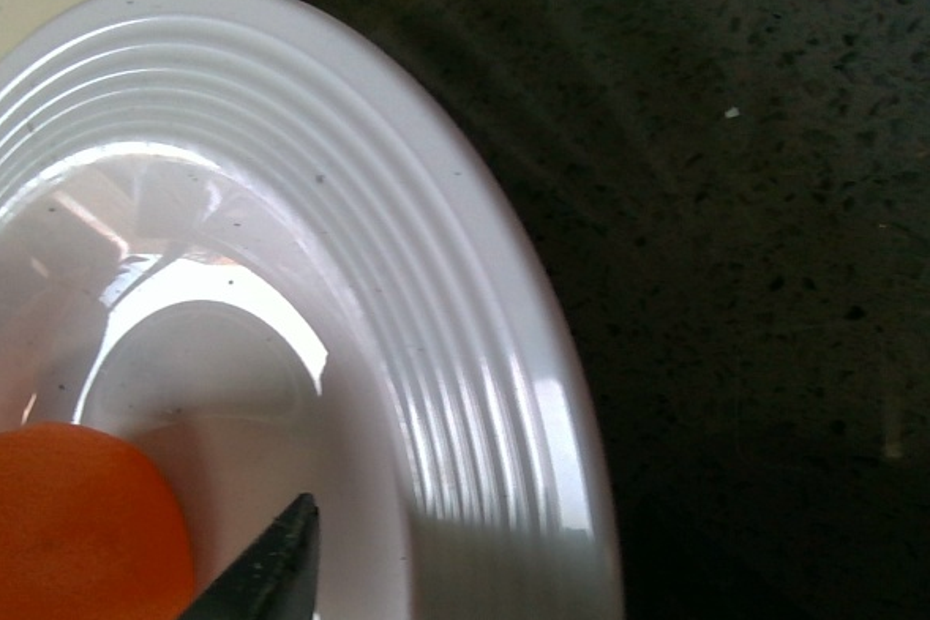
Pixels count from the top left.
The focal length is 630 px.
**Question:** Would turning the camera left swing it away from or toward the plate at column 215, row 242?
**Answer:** toward

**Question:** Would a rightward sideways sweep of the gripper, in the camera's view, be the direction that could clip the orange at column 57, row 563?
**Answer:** no

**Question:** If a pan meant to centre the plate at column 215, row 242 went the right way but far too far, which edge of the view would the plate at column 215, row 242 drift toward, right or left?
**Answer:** right

